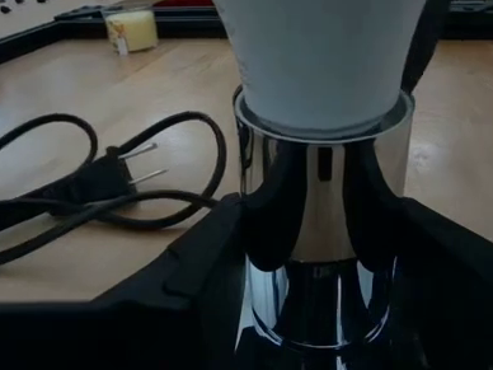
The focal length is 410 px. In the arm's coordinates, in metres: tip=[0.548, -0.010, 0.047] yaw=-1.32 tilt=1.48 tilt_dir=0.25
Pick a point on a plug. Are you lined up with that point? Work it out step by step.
Plug: pixel (116, 172)
Going straight down, the gripper lands at: (321, 339)
Gap right in the image ≈ -0.090 m
Gap up in the image ≈ 0.078 m
Image right, in the arm's axes = (cos(yaw), sin(yaw)) = (cos(-1.32), sin(-1.32)) = (0.248, -0.969)
Image up, in the arm's axes = (-sin(yaw), cos(yaw)) = (0.969, 0.248)
Move = gap right × image right + gap up × image up = -0.090 × (0.248, -0.969) + 0.078 × (0.969, 0.248) = (0.053, 0.107) m
New position = tip + move = (0.548, -0.010) + (0.053, 0.107) = (0.601, 0.097) m
Length of the move = √(0.053² + 0.107²) = 0.119 m
Lined up (within 0.02 m)? 0.119 ≥ 0.02, so no
